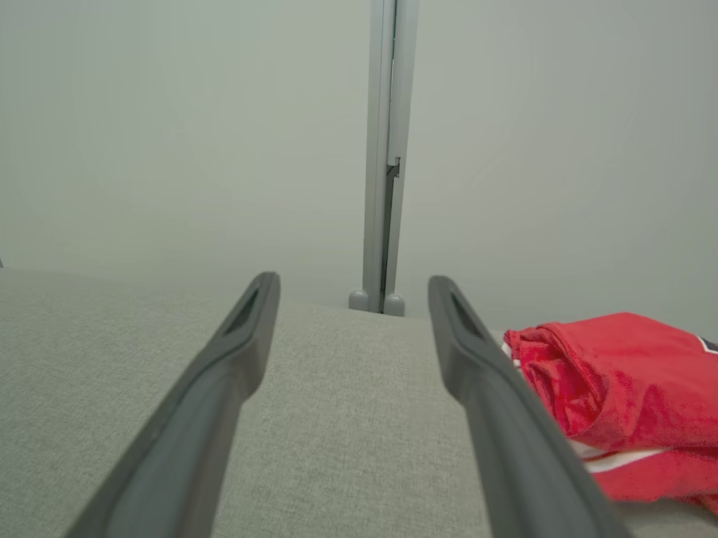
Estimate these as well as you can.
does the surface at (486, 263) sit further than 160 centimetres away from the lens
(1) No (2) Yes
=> 1
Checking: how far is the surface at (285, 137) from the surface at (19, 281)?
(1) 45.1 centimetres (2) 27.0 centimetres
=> 1
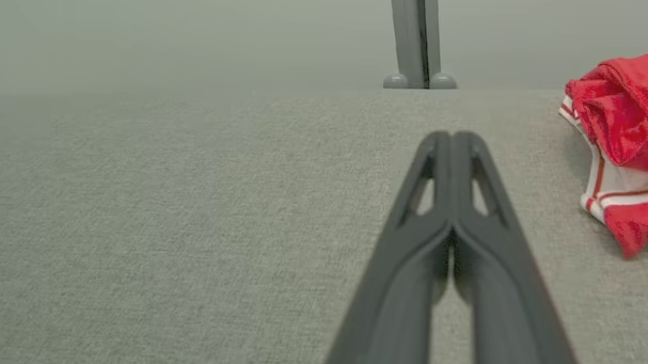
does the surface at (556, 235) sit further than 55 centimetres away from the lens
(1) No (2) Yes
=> 1
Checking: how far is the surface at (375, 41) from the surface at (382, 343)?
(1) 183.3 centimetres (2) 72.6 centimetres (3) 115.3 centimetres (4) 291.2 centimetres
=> 2
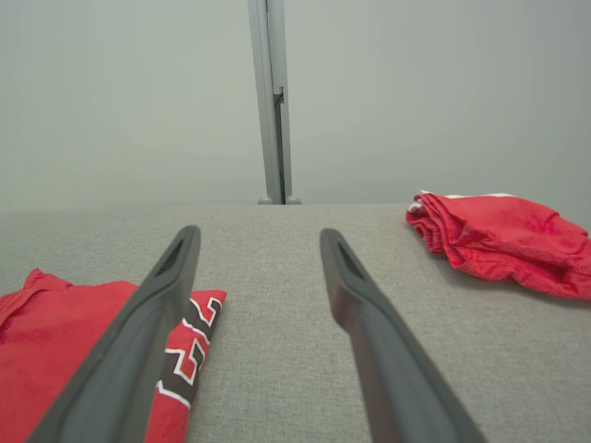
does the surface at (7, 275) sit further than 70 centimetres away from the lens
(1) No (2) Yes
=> 1
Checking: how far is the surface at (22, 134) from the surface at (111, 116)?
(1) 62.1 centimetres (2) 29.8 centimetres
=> 2
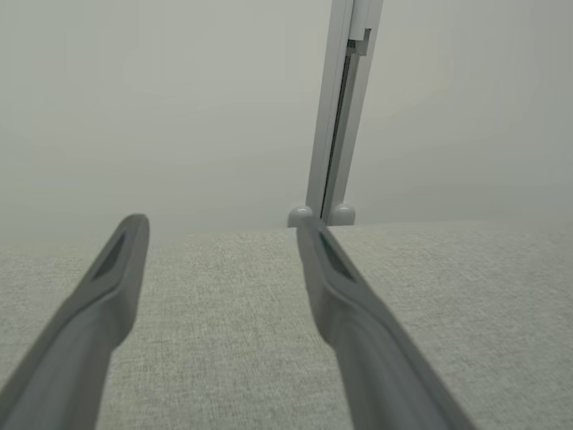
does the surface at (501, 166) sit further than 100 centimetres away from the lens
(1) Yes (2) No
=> 2
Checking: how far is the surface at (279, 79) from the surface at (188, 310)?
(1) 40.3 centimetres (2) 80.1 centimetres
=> 1
